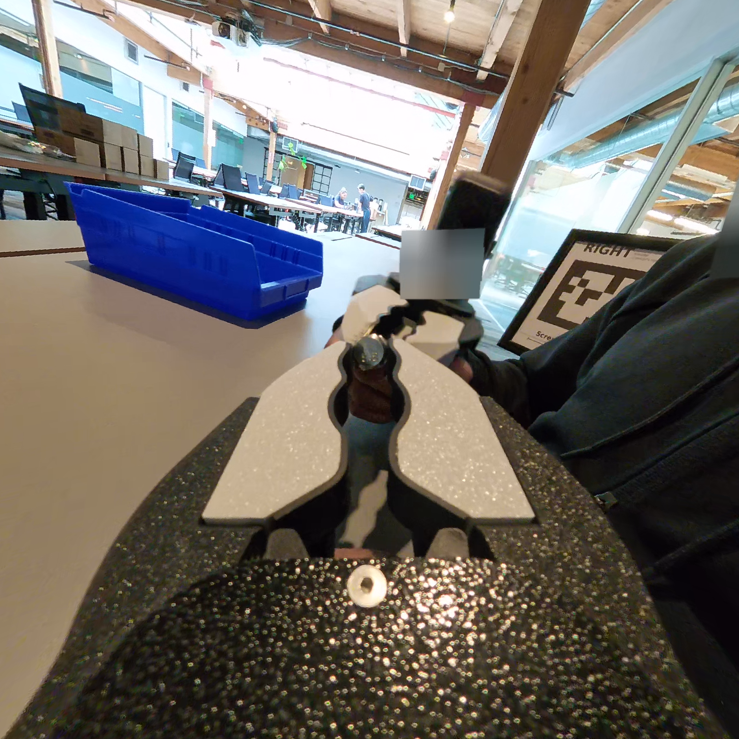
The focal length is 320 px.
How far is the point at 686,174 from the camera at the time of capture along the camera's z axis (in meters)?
3.34

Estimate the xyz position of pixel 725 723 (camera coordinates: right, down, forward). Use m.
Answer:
(0.128, 0.128, 0.112)

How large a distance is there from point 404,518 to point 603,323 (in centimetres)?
36.8

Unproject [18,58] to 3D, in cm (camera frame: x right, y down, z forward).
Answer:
(-518.2, -458.1, 475.3)

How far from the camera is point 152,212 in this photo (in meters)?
0.40

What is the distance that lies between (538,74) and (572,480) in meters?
1.92

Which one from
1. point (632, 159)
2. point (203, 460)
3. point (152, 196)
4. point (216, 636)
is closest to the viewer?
point (216, 636)

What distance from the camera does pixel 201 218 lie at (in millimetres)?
606

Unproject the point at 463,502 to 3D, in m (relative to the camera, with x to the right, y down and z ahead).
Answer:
(0.020, 0.028, 0.067)

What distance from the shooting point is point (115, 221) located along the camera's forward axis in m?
0.42

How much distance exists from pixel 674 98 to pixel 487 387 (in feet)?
14.63

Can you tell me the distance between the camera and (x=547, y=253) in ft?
13.26

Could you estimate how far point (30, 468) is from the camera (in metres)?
0.18

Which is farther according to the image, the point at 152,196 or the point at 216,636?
the point at 152,196

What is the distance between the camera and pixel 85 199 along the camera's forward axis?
16.36 inches

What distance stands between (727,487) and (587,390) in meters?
0.11

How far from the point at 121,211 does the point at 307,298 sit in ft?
0.94

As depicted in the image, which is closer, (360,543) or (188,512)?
(188,512)

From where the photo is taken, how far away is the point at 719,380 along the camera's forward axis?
0.546 feet

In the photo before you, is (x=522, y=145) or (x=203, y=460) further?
(x=522, y=145)

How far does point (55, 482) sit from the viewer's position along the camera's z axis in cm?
17.3

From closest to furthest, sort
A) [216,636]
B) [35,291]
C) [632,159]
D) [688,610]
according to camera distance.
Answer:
1. [216,636]
2. [688,610]
3. [35,291]
4. [632,159]

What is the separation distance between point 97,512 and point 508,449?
20.4 centimetres
